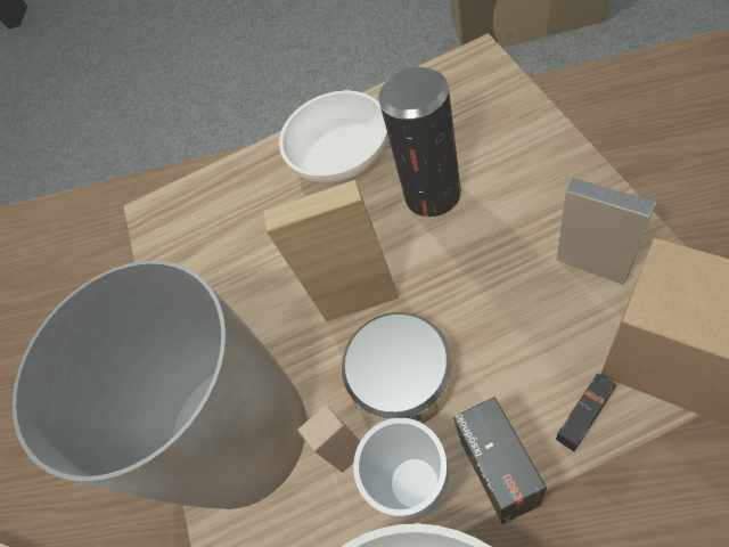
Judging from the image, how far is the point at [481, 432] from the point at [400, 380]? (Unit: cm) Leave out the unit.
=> 8.6
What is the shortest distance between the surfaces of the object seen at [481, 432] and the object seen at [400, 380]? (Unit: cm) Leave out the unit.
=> 2.8
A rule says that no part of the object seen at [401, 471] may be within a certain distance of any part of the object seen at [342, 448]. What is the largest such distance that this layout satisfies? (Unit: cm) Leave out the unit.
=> 1.5
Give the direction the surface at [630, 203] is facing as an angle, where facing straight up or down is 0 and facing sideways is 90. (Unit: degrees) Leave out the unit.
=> 1
